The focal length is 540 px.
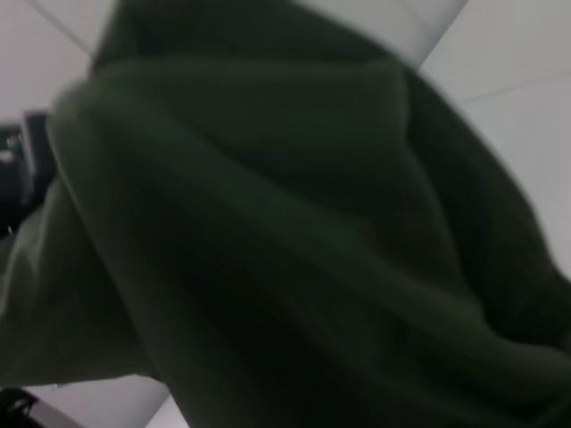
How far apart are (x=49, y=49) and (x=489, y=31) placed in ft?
1.89

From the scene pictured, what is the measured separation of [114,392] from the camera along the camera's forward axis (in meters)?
0.77

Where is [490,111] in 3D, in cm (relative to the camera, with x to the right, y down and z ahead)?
(20.5, -10.8, 56.0)

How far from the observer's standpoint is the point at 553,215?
1.237 feet

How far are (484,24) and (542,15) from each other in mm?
138

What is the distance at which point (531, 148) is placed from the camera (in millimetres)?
455

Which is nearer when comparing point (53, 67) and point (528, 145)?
point (528, 145)

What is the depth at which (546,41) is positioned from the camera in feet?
1.86

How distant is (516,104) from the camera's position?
52.8cm

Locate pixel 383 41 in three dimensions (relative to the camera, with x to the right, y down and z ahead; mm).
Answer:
(148, -281, 870)

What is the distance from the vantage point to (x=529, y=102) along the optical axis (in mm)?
510

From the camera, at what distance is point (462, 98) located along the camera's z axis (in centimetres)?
64.1

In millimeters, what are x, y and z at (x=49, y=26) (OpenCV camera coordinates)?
(-313, -248, 709)

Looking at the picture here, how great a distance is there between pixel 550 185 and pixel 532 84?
171mm

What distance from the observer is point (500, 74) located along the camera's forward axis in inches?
23.74

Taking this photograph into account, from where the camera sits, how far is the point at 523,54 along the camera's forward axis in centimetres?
59.0

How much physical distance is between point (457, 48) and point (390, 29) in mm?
139

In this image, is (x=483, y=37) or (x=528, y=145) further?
(x=483, y=37)

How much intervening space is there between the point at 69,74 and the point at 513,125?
55.4cm
